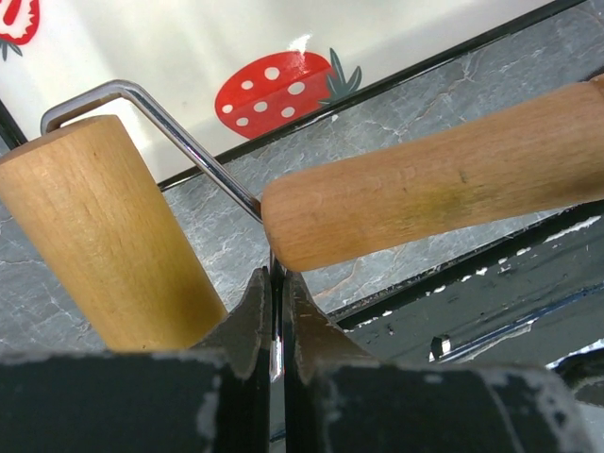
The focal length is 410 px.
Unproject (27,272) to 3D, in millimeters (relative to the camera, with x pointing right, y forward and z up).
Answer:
(-163, 234, -27)

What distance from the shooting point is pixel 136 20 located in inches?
7.84

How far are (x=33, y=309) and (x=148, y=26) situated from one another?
0.588 feet

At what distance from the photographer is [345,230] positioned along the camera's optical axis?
10.6 centimetres

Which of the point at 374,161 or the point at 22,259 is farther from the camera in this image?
the point at 22,259

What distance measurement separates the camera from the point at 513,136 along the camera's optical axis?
0.096m

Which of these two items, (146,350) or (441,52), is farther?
(441,52)

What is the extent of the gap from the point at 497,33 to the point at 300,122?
0.119 m

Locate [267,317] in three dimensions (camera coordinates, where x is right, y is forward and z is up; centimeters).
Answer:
(-0.9, 10.2, -2.3)

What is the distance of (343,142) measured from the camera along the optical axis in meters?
0.246

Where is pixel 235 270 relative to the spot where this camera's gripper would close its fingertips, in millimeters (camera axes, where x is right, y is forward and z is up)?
(-35, 112, -9)

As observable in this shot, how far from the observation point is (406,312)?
0.298 m

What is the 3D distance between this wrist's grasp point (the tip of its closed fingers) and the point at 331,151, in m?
0.119

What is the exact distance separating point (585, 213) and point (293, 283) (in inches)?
10.66

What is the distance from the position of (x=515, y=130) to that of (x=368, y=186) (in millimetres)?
36

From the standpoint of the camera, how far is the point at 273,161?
9.50 inches

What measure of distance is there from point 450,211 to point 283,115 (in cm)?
14.1

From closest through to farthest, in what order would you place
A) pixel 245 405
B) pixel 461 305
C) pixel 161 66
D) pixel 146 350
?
pixel 245 405, pixel 146 350, pixel 161 66, pixel 461 305

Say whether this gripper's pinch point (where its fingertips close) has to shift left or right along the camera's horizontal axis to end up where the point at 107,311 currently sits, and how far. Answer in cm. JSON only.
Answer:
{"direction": "left", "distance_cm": 5.0}

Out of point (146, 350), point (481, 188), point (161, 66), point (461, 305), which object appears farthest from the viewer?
point (461, 305)

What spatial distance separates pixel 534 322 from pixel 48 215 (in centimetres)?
33.9

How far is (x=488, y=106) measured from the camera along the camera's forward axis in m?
0.257

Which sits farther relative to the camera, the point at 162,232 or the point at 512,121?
the point at 162,232

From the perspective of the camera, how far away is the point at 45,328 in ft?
0.815

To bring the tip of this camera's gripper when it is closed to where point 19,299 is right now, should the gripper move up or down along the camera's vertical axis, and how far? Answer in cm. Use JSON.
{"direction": "down", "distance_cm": 2.5}

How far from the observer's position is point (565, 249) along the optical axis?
1.008ft

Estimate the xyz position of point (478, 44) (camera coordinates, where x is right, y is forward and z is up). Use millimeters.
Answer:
(95, 224, 98)
